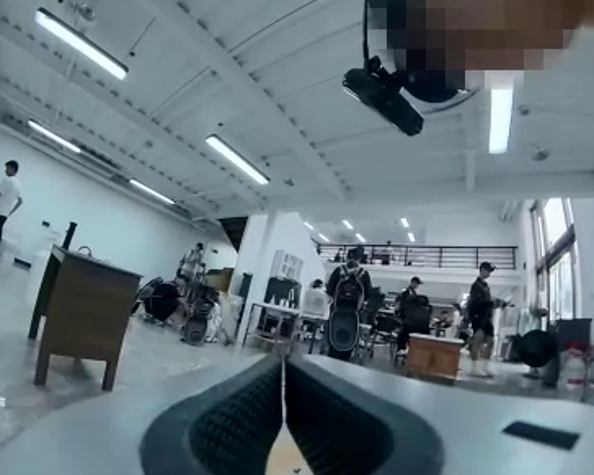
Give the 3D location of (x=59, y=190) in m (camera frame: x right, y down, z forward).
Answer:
(-4.711, -0.935, 3.600)

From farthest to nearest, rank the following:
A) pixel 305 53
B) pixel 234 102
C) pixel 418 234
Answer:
pixel 418 234, pixel 234 102, pixel 305 53

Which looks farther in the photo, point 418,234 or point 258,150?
point 418,234

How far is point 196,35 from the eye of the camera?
1.681 metres

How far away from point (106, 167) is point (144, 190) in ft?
3.160

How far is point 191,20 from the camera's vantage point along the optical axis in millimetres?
1610

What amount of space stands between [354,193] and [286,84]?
2211 mm

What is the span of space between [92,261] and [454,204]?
4.121 metres

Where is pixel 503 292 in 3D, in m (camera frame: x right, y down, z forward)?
(6.039, 1.630, 5.965)

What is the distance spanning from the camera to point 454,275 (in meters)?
6.133

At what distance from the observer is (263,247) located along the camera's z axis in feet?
15.424

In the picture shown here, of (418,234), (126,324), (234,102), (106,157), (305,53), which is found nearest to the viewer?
(126,324)

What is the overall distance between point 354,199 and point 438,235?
3893mm

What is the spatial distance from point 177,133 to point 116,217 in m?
2.588

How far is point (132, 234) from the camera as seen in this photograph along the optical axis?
184.92 inches

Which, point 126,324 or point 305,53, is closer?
point 126,324

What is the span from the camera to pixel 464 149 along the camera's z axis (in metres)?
2.334

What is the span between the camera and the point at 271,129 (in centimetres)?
301.8

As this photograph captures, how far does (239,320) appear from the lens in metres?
4.360

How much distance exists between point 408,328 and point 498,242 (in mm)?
4229

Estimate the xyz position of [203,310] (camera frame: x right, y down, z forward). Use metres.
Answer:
(-1.357, 1.081, 3.343)

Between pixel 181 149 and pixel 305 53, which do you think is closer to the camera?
pixel 305 53

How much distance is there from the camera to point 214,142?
2946 millimetres
